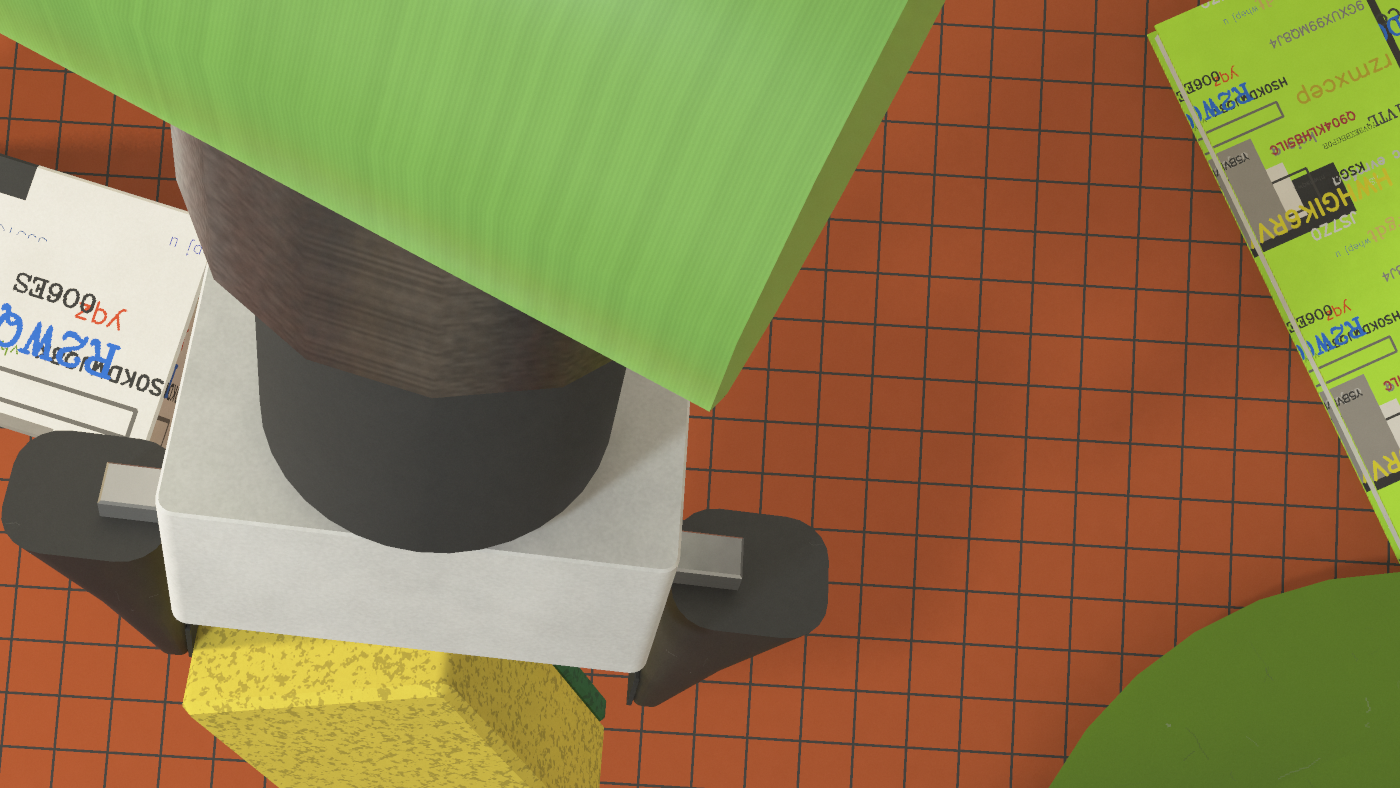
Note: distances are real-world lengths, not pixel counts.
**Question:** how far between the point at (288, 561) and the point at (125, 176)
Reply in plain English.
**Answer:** Straight-line distance, the point at (288, 561) to the point at (125, 176): 12.4 inches.

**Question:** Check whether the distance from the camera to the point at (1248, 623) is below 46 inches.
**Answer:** yep

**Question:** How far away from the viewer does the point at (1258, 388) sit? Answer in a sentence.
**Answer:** The distance between the lens and the point at (1258, 388) is 24.3 inches.

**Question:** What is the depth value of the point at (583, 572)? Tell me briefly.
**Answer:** The point at (583, 572) sits 13.4 inches from the camera.

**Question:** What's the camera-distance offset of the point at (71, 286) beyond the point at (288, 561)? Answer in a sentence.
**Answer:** The distance from the camera to the point at (71, 286) minus the distance to the point at (288, 561) comes out to 7.7 inches.

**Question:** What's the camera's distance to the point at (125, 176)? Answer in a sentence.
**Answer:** The z-distance from the camera to the point at (125, 176) is 24.5 inches.

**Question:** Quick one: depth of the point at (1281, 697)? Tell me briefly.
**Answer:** The point at (1281, 697) sits 23.5 inches from the camera.

